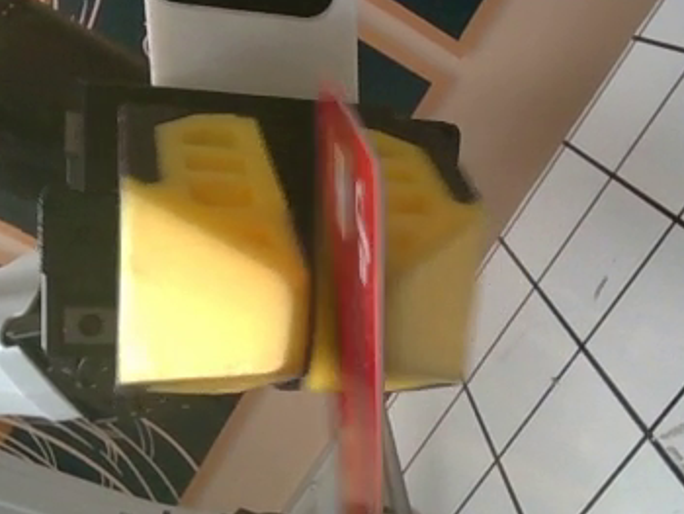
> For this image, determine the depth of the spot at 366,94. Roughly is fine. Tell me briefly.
The depth of the spot at 366,94 is 695 millimeters.
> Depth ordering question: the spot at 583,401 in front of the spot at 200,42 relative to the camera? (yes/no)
No
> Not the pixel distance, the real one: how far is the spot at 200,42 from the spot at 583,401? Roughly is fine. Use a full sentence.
The vector from the spot at 200,42 to the spot at 583,401 has a length of 372 millimeters.
